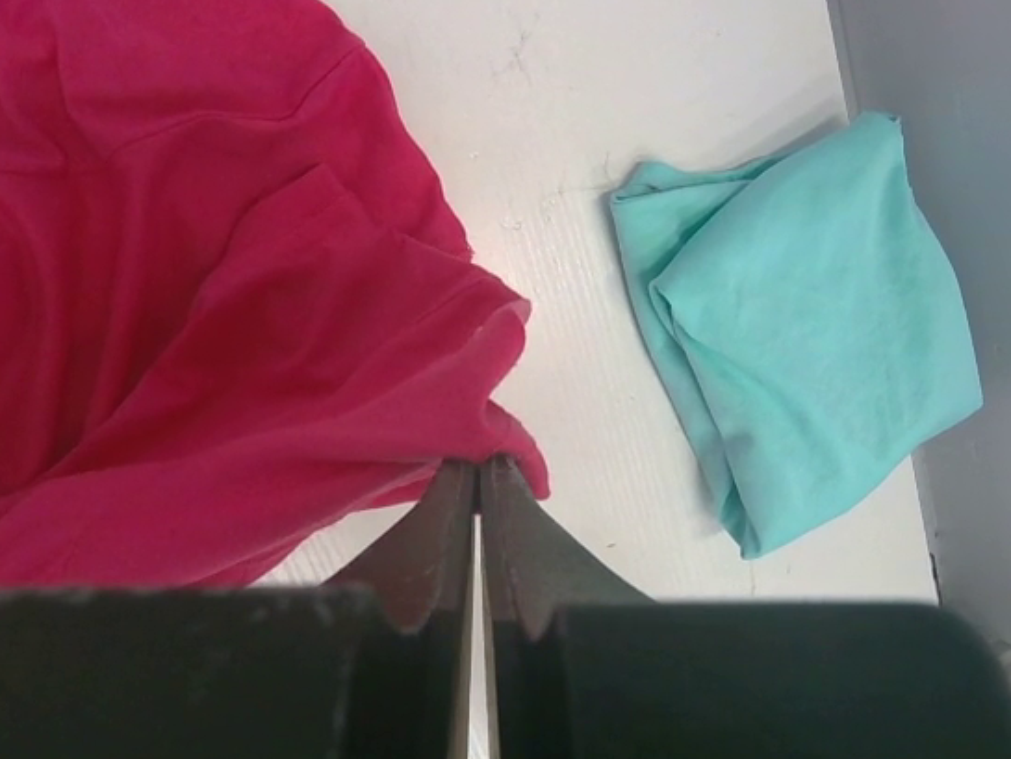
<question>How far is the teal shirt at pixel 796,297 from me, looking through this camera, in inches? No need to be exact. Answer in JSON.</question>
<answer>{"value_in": 15}</answer>
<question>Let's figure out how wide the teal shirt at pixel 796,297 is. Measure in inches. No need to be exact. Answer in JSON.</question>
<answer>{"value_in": 7}</answer>
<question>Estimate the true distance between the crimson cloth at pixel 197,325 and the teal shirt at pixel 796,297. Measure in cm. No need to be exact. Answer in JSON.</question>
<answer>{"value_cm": 29}</answer>
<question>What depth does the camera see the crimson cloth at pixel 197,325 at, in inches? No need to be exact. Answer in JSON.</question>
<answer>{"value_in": 11}</answer>
